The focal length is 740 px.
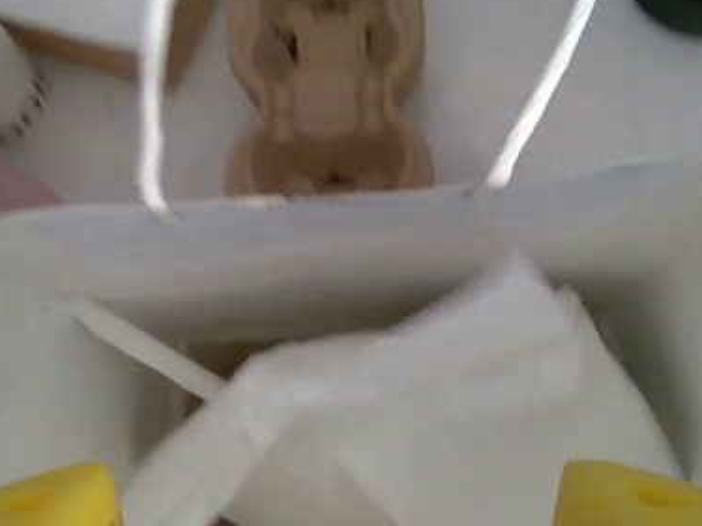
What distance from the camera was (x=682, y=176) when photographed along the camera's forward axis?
6.90 inches

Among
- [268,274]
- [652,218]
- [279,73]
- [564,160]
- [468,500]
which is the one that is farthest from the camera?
[564,160]

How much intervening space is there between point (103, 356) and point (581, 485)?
0.221 m

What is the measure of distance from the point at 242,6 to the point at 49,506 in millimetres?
356

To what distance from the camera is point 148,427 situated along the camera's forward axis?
1.046ft

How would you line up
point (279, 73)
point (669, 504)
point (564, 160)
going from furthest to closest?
point (564, 160), point (279, 73), point (669, 504)

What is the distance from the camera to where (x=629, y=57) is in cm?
44.3

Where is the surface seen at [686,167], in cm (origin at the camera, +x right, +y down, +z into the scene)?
(7.7, -2.2, 17.0)

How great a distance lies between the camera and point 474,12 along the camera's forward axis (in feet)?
1.509

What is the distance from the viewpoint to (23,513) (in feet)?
0.254

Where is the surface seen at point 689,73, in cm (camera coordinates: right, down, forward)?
(20.1, -11.3, 43.7)

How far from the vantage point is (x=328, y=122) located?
0.370 m

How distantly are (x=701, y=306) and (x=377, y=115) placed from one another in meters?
0.194

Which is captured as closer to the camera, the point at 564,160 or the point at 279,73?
the point at 279,73

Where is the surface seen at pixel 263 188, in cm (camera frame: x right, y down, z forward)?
(-4.6, -3.9, 38.4)

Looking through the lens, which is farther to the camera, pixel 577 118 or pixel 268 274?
pixel 577 118

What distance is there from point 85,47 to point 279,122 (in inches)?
5.95

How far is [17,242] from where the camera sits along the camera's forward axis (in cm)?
18.9

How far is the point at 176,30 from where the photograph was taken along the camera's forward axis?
0.441 meters

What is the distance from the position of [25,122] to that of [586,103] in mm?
349

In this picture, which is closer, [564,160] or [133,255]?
[133,255]

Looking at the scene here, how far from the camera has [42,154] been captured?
1.541 ft

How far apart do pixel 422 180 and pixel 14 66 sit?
256mm
